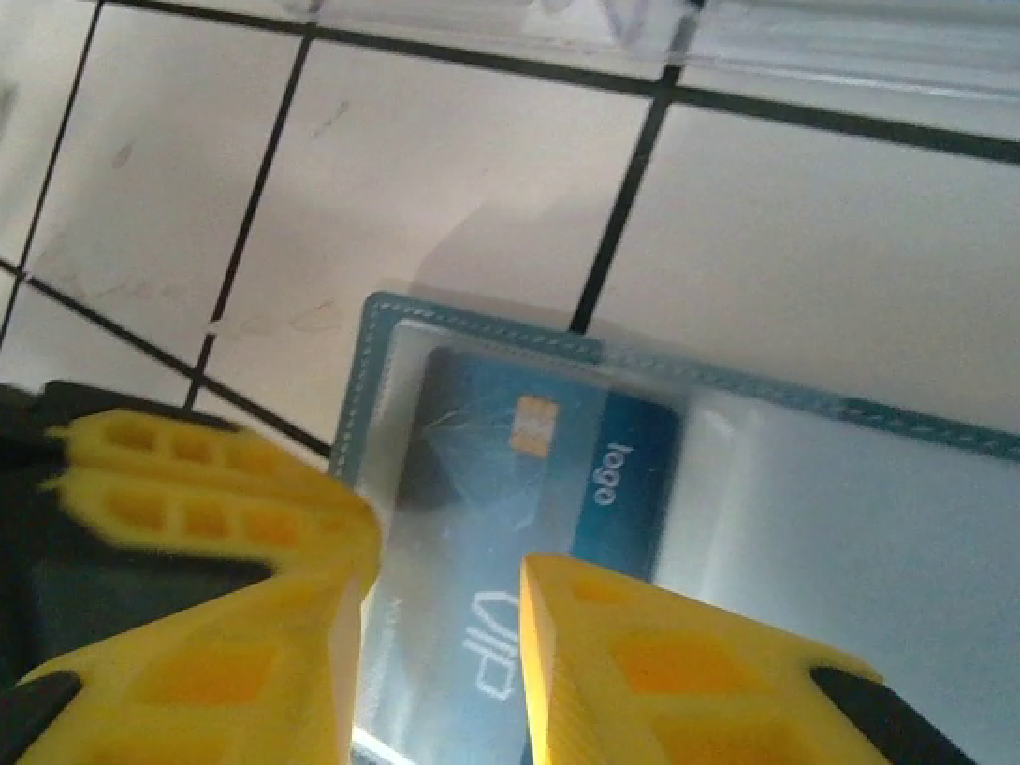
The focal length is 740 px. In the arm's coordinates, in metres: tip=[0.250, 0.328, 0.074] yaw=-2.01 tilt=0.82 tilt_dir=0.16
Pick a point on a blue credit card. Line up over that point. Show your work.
Blue credit card: pixel (526, 457)
Where the gripper would land: (582, 549)
Gap right in the picture ≈ -0.010 m
Gap up in the picture ≈ 0.017 m
Picture right, in the arm's axes = (cos(yaw), sin(yaw)) = (cos(-2.01), sin(-2.01)) = (-0.425, -0.905)
Picture up, in the arm's axes = (-sin(yaw), cos(yaw)) = (0.905, -0.425)
Move = gap right × picture right + gap up × picture up = -0.010 × (-0.425, -0.905) + 0.017 × (0.905, -0.425) = (0.020, 0.002) m
Goal = tip + move = (0.250, 0.328) + (0.020, 0.002) = (0.270, 0.330) m
Distance to move = √(0.020² + 0.002²) = 0.02010 m
Lined up before moving (within 0.02 m)? 0.02010 ≥ 0.02, so no
